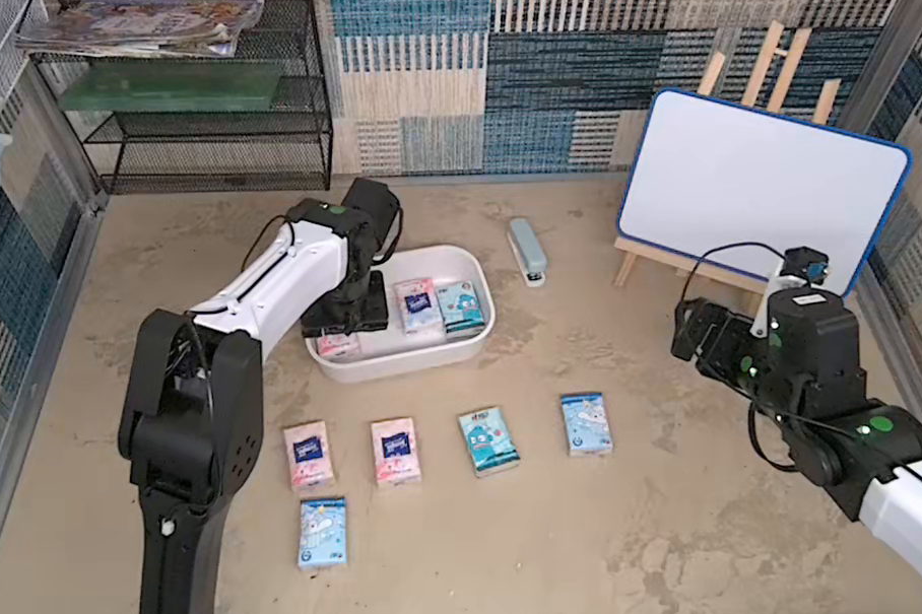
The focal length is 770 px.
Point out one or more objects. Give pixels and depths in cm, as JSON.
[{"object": "teal cartoon tissue pack", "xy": [486, 435], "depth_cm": 92.5}, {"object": "green board on shelf", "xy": [105, 85], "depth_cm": 100.2}, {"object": "colourful magazine", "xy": [74, 32], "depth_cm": 84.4}, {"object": "green white tissue pack", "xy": [460, 303], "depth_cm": 104.1}, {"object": "black wire shelf rack", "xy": [126, 151], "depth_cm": 115.7}]
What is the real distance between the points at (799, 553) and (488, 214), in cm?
60.5
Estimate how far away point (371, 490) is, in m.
0.908
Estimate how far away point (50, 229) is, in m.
1.153
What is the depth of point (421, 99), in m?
1.156
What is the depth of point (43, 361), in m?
1.090
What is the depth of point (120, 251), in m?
1.145
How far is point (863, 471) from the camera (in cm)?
54.6
